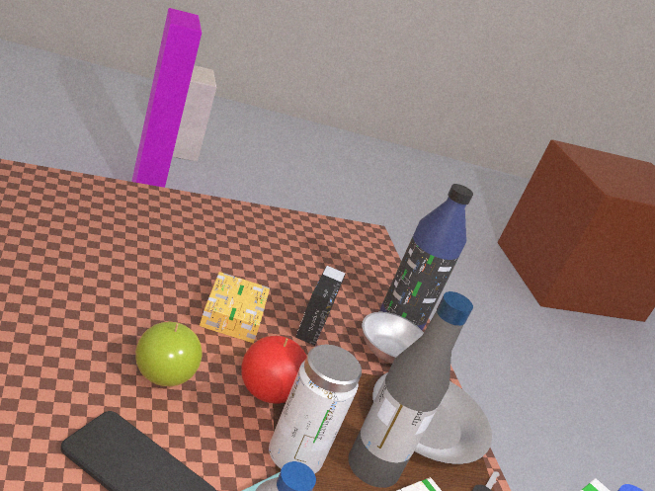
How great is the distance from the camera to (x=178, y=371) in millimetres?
790

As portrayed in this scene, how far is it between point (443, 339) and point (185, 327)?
0.283 metres

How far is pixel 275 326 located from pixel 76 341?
0.252 meters

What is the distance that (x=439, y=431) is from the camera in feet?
2.948

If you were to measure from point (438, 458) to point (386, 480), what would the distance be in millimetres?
75

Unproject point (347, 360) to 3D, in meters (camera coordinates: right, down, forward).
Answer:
(0.019, 0.112, 0.738)

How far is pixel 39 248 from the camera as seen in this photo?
37.39 inches

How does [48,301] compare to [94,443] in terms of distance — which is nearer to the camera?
[94,443]

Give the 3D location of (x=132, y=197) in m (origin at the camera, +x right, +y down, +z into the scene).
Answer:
(-0.291, -0.072, 1.121)

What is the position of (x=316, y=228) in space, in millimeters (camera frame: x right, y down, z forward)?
(-18, -27, 1219)

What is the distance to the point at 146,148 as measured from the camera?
2.657 metres

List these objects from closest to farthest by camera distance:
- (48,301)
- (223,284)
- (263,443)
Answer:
(263,443) < (48,301) < (223,284)

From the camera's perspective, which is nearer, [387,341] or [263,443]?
[263,443]

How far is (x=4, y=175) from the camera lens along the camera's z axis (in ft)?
3.480

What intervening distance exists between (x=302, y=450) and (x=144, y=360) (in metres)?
0.191

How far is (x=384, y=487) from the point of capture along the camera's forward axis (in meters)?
0.802

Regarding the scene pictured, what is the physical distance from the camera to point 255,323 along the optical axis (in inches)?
36.00

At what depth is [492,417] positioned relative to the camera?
2423mm

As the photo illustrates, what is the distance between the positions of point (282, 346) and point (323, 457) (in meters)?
0.130

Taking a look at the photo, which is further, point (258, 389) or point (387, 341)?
point (387, 341)

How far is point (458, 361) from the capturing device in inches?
103.22

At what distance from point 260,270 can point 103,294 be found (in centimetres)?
23.6

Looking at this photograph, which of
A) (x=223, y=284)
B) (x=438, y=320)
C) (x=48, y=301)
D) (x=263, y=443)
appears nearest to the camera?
(x=438, y=320)
